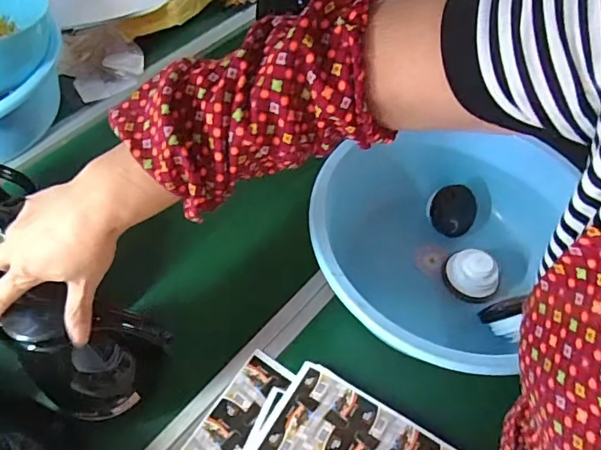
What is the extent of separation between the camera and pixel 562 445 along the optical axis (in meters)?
0.300

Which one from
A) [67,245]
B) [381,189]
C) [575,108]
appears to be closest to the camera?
[575,108]

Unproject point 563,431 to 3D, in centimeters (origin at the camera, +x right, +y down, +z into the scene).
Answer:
(15.8, 12.5, 29.8)

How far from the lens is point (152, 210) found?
380mm

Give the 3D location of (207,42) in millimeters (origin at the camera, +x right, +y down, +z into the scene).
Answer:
(-203, -400, 1062)

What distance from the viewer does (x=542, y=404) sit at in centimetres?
31.7

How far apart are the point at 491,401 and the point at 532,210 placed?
301mm

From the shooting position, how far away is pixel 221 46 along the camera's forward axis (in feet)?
3.479

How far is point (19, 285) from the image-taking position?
0.403 metres

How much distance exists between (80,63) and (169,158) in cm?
75.9

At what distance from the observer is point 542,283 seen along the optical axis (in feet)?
1.072

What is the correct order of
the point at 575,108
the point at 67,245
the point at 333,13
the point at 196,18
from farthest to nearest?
the point at 196,18 → the point at 67,245 → the point at 333,13 → the point at 575,108

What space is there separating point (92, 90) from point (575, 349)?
933 millimetres

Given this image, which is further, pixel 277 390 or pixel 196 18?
pixel 196 18

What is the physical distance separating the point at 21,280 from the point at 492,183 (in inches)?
25.61

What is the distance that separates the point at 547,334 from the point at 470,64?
0.181m

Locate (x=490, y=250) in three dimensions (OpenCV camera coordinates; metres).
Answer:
(0.292, 0.040, 0.759)

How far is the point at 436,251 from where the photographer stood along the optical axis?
29.07 inches

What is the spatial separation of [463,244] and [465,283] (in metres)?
0.093

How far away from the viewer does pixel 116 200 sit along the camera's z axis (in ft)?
1.217

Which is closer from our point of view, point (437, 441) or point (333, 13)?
point (333, 13)

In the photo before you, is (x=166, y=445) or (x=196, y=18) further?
(x=196, y=18)

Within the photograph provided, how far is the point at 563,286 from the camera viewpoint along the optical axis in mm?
307
